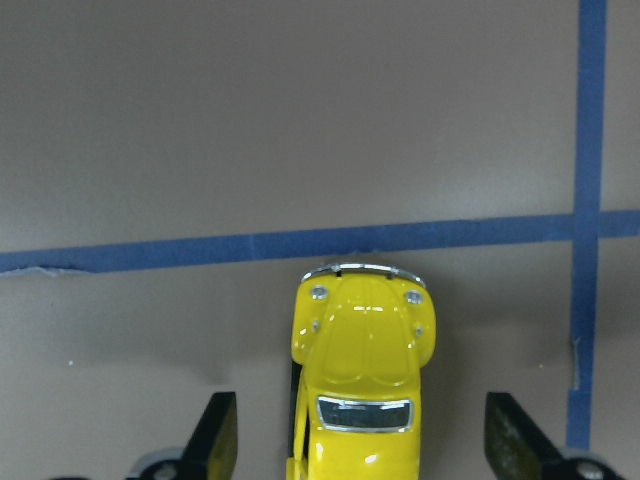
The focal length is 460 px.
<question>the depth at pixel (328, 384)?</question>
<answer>approx. 14.5 cm</answer>
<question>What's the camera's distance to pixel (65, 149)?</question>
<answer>approx. 15.6 cm</answer>
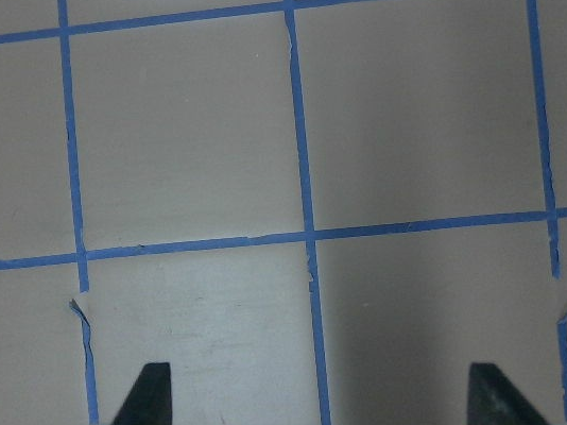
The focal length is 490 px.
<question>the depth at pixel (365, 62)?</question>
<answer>approx. 49.8 cm</answer>
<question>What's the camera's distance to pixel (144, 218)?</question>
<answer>approx. 51.4 cm</answer>
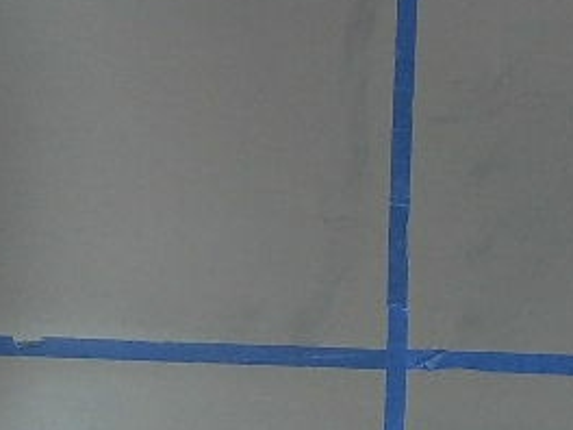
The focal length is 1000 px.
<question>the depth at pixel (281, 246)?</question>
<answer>approx. 50.0 cm</answer>
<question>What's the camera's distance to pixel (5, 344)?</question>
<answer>approx. 49.4 cm</answer>
